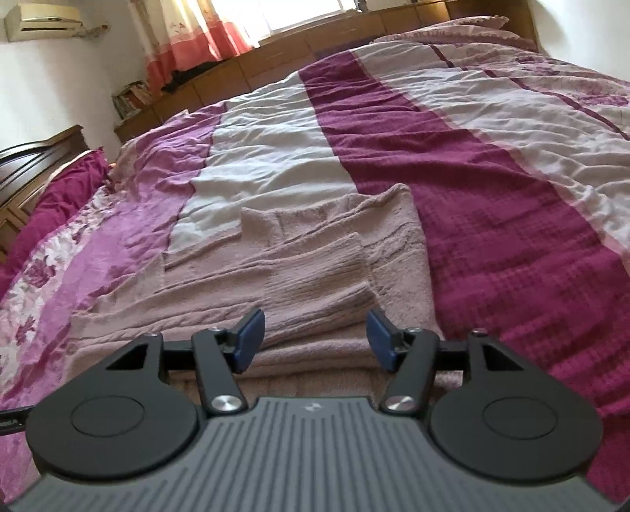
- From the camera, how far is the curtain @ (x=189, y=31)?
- About 1.80 m from the camera.
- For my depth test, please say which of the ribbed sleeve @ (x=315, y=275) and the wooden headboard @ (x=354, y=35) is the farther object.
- It's the wooden headboard.
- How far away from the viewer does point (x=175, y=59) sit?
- That's 1.86 m.
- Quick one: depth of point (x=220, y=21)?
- Point (x=220, y=21) sits about 1.77 m away.
